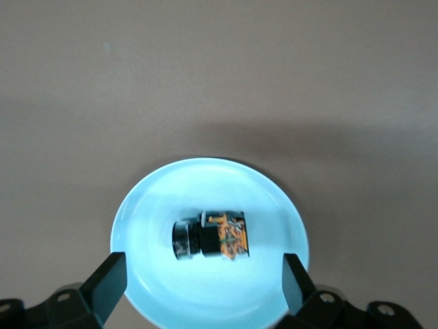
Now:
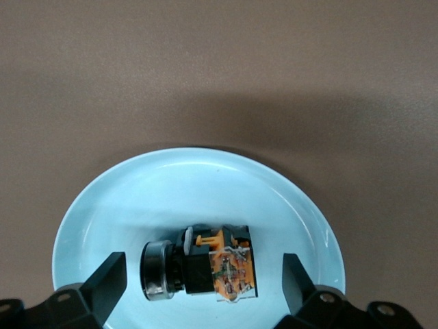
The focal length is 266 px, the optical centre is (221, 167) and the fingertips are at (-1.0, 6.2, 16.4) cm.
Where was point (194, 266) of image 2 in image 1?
[207, 236]
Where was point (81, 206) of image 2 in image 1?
[133, 196]
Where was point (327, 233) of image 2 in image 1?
[296, 216]
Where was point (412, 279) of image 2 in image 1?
[359, 251]
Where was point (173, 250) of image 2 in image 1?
[193, 226]
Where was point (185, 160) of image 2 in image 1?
[201, 166]
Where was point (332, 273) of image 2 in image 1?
[300, 244]
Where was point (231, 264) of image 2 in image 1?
[232, 234]
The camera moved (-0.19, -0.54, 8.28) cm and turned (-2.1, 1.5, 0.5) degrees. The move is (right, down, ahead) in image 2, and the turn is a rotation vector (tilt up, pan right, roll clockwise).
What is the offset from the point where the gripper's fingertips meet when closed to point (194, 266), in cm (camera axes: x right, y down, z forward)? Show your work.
Same point in image 1: (207, 236)
Lens distortion: small
Without the rotation = (207, 236) rotated by (2.1, -1.5, -0.5) degrees = (201, 226)
Disparity in y = 226 - 266 = -40 px
Pixels from centre = 226 - 167 = 59 px
Depth = (focal length * move down - pixels from centre * move ahead) / disparity = (266 * (-0.54) - 59 * 8.28) / (-40) = (-143.64 - 488.52) / (-40) = -632.16 / (-40) = 15.8 cm
Right of the camera = (x - centre x) * depth / focal length = (194 - 221) * 15.8 / 266 = -1.6 cm
Down from the camera = (y - centre y) * depth / focal length = (266 - 167) * 15.8 / 266 = 5.9 cm
Offset = (right, down, depth) - fingertips = (-1.6, 5.9, 15.8) - (-1.0, 6.2, 16.4) = (-0.6, -0.3, -0.6) cm
Is that point where the fingertips would close? yes
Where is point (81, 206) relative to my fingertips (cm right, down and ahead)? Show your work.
Same point in image 1: (133, 196)
Lens distortion: small
Without the rotation = (133, 196) rotated by (2.1, -1.5, -0.5) degrees = (126, 187)
Disparity in x = 126 - 81 = 45 px
Pixels from centre = 126 - 221 = -95 px
Depth = (focal length * move right - pixels from centre * move ahead) / disparity = (266 * (-0.19) - (-95) * 8.28) / 45 = (-50.54 - (-786.6)) / 45 = 736.06 / 45 = 16.4 cm
Right of the camera = (x - centre x) * depth / focal length = (81 - 221) * 16.4 / 266 = -8.6 cm
Down from the camera = (y - centre y) * depth / focal length = (206 - 167) * 16.4 / 266 = 2.4 cm
Offset = (right, down, depth) - fingertips = (-8.6, 2.4, 16.4) - (-1.0, 6.2, 16.4) = (-7.6, -3.8, 0.0) cm
Is that point where the fingertips would close? no
